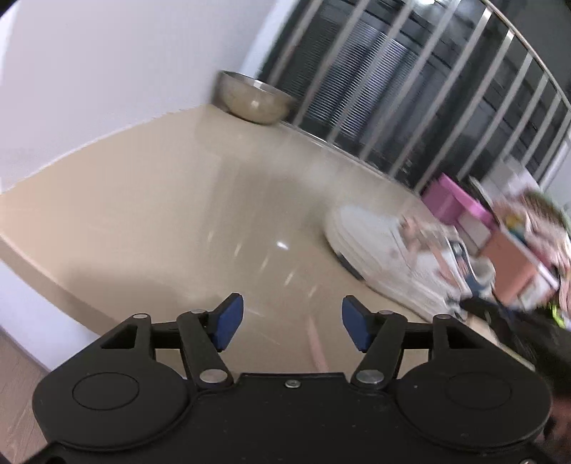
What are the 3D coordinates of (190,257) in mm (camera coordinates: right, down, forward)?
(-88, 19, 218)

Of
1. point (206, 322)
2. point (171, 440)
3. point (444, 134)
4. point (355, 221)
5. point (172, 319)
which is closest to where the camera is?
point (171, 440)

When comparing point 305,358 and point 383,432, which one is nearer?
point 383,432

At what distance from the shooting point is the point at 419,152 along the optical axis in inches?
35.42

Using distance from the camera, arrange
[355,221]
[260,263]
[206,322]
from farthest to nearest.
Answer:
[355,221] → [260,263] → [206,322]

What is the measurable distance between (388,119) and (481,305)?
800mm

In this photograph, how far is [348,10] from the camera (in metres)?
0.643

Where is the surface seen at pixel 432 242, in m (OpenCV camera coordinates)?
(0.156, 0.008, 0.268)

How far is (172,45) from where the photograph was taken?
1.076 ft

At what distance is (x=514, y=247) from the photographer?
505 mm

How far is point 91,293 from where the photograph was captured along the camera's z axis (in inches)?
5.60

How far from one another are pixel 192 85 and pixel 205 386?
62.0 cm

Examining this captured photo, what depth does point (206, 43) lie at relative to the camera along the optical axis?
0.434 m

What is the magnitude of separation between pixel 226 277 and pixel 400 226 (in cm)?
20.6

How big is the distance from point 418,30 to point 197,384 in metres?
1.094

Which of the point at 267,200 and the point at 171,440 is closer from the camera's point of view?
the point at 171,440

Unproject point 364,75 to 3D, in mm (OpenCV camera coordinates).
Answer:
(239, -528, 739)

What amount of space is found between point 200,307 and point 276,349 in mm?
65

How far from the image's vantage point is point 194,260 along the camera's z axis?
0.217 meters

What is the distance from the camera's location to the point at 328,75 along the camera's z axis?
765 millimetres

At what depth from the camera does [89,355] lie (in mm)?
55

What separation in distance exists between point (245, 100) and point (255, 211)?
1.393 feet

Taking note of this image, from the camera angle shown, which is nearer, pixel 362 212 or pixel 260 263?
pixel 260 263
